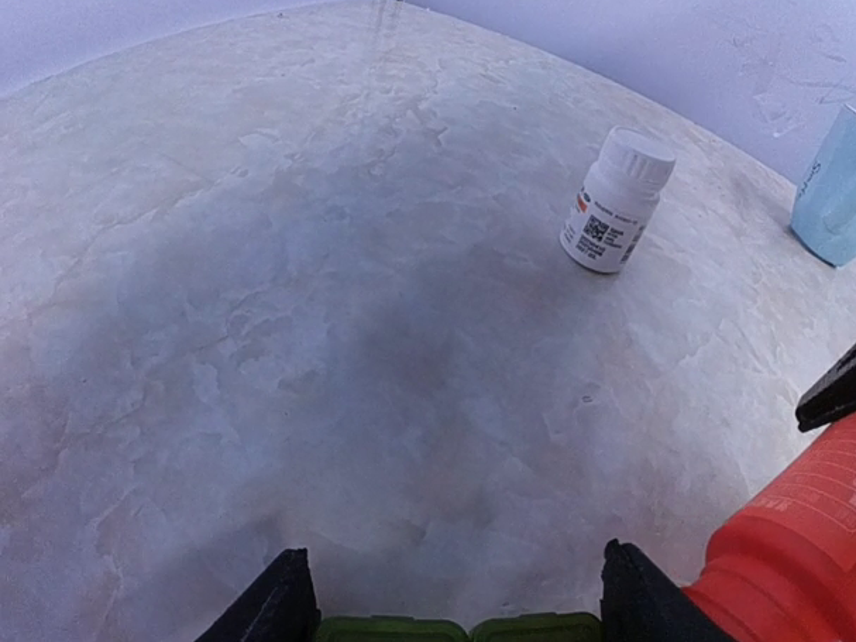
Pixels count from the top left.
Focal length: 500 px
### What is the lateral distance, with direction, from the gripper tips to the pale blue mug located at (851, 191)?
right by 27.6 cm

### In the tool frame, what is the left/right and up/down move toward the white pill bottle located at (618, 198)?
right by 6.5 cm, then up by 5.1 cm

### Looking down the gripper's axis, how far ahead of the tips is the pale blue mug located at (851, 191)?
21.1 cm

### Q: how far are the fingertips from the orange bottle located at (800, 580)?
6.6 cm

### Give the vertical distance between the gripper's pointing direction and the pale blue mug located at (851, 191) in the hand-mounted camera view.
up by 5.7 cm

